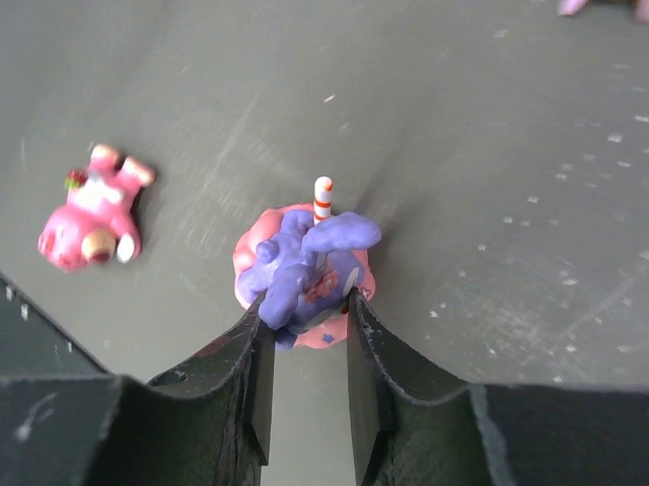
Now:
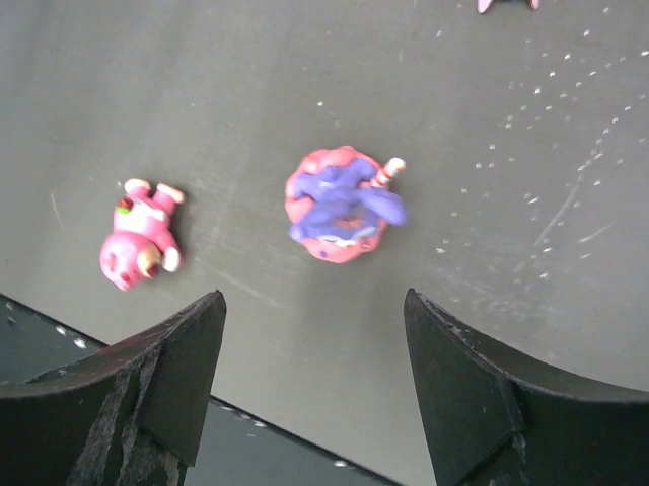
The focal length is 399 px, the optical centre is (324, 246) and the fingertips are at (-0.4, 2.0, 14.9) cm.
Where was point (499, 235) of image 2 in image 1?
[512, 314]
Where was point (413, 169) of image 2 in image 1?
[424, 206]
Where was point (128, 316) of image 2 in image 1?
[74, 298]
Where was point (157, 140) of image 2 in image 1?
[140, 102]
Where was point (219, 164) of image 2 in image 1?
[200, 146]
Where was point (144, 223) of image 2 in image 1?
[97, 203]
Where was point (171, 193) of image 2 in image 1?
[137, 172]
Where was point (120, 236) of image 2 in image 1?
[66, 212]
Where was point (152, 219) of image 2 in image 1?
[105, 200]
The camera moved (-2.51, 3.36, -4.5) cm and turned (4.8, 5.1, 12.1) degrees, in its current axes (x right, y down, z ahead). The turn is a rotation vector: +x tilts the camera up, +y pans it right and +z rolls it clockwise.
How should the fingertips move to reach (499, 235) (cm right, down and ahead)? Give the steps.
Match in image 1: (512, 314)
Lens distortion: small
Corrected for the turn = (512, 314) rotated by (-4.8, -5.1, -12.1) degrees = (486, 309)
Parallax in y = 309 − 235 = 74 px
Pixels from centre = 309 − 246 = 63 px
Depth = (focal length × move down − pixels from centre × move ahead) ÷ parallax = (399 × 3.36 − 63 × (-4.5)) ÷ 74 = (1340.64 − (-283.5)) ÷ 74 = 1624.14 ÷ 74 = 21.9 cm
Right of the camera = (x − centre x) × depth ÷ focal length = (499 − 324) × 21.9 ÷ 399 = 9.6 cm
Down from the camera = (y − centre y) × depth ÷ focal length = (235 − 246) × 21.9 ÷ 399 = -0.6 cm
From the fingertips = (right, down, depth) − fingertips = (9.6, -0.6, 21.9) − (-0.4, 2.0, 14.9) = (10.0, -2.6, 7.0) cm
Is that point where the fingertips would close? no
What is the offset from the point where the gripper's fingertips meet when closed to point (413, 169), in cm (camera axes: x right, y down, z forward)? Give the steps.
Match in image 1: (424, 206)
Lens distortion: small
Corrected for the turn = (424, 206) rotated by (-4.8, -5.1, -12.1) degrees = (380, 224)
Parallax in y = 224 − 169 = 55 px
Pixels from centre = 224 − 246 = -22 px
Depth = (focal length × move down − pixels from centre × move ahead) ÷ parallax = (399 × 3.36 − (-22) × (-4.5)) ÷ 55 = (1340.64 − 99) ÷ 55 = 1241.64 ÷ 55 = 22.6 cm
Right of the camera = (x − centre x) × depth ÷ focal length = (413 − 324) × 22.6 ÷ 399 = 5.0 cm
Down from the camera = (y − centre y) × depth ÷ focal length = (169 − 246) × 22.6 ÷ 399 = -4.4 cm
From the fingertips = (right, down, depth) − fingertips = (5.0, -4.4, 22.6) − (-0.4, 2.0, 14.9) = (5.4, -6.4, 7.7) cm
Is that point where the fingertips would close? no
